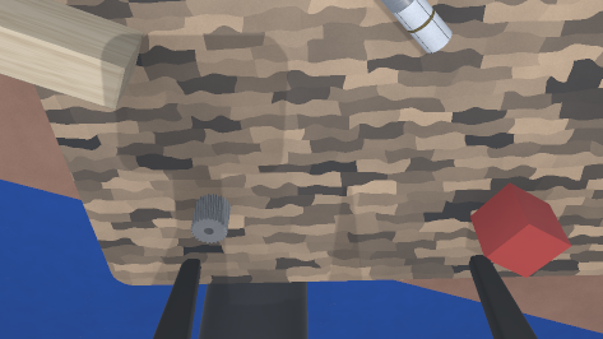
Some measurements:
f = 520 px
(1) Say whether pixel x=208, y=157 is located less than 0.1 m from the camera that shot this. Answer in JSON.
Solution: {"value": false}
(2) Tell me the distance from the viewpoint to the battery near x=404, y=1. Report lengths in m. Answer in JSON.
Solution: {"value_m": 0.22}
(3) What's the distance to the gear near x=210, y=218 from the camera position, in m? Answer in JSON.
Solution: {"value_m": 0.30}
(4) The battery near x=404, y=1 to the block near x=52, y=46, how far, in m? Answer in JSON.
Solution: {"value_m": 0.15}
